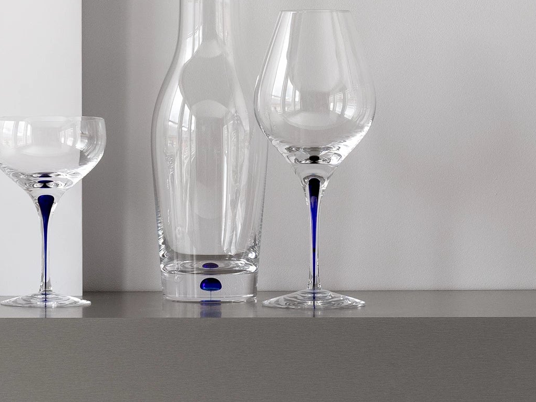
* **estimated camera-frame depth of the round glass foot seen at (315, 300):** 1.52 metres.
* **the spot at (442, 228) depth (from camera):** 1.63 metres.
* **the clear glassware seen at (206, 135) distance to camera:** 1.55 metres.
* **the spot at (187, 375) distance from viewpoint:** 1.45 metres.
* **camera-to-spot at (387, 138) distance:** 1.63 metres.
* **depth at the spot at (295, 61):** 1.53 metres.
